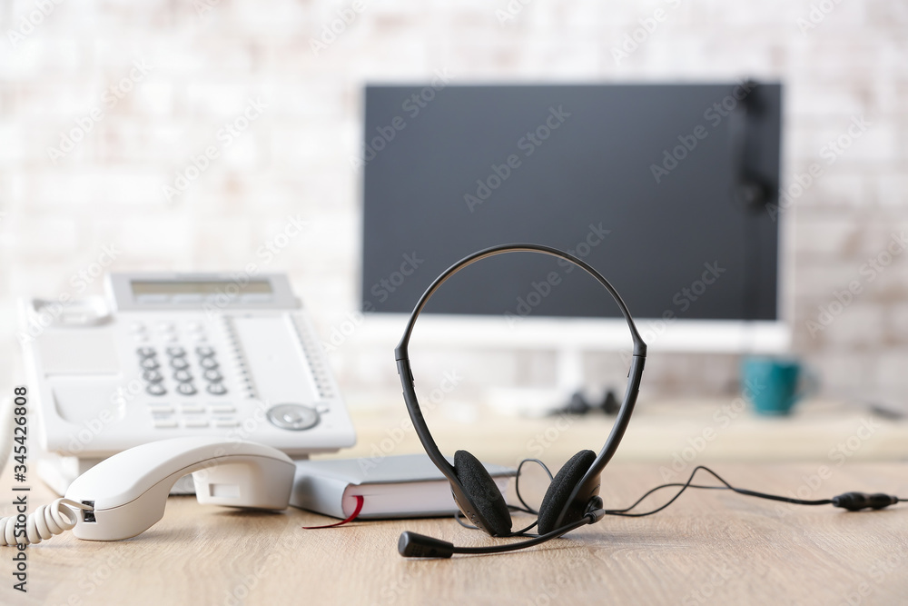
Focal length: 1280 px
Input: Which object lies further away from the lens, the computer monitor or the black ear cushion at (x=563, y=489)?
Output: computer monitor
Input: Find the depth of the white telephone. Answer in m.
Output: 0.92
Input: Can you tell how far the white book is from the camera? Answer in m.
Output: 0.82
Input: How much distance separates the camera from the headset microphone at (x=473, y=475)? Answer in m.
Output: 0.79
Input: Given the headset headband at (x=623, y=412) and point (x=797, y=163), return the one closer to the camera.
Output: headset headband at (x=623, y=412)
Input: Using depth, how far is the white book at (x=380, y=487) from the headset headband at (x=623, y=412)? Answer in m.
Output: 0.17
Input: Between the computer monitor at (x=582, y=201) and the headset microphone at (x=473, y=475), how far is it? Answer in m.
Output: 1.01
